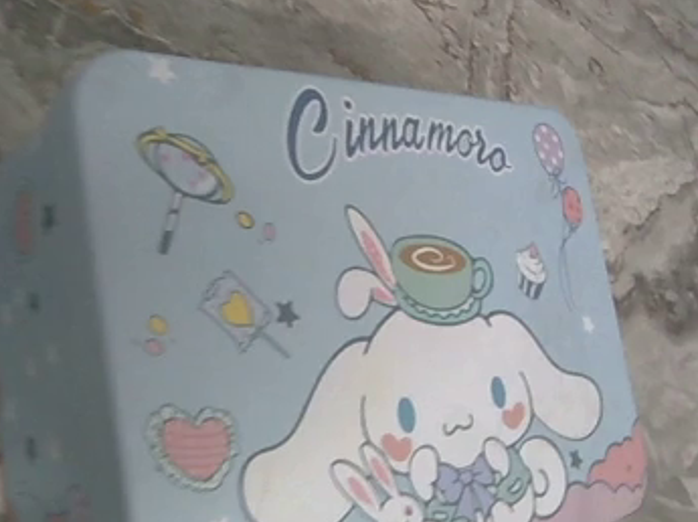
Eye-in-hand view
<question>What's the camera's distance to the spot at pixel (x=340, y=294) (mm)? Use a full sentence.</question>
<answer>Looking through the camera, the spot at pixel (x=340, y=294) is about 184 mm away.</answer>
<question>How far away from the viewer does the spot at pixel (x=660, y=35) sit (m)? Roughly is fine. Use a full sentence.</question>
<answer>Relative to the camera, the spot at pixel (x=660, y=35) sits at a depth of 0.52 m.</answer>
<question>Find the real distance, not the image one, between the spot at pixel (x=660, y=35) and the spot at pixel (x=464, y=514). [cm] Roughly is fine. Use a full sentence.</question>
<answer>Measured in 3D, the distance from the spot at pixel (x=660, y=35) to the spot at pixel (x=464, y=514) is 43 cm.</answer>
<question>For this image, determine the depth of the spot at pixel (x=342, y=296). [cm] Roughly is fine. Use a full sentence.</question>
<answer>Relative to the camera, the spot at pixel (x=342, y=296) sits at a depth of 18 cm.</answer>
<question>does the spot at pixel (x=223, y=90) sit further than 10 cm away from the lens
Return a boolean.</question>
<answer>true</answer>
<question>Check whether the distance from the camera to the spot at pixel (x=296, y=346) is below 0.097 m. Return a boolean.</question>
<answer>false</answer>
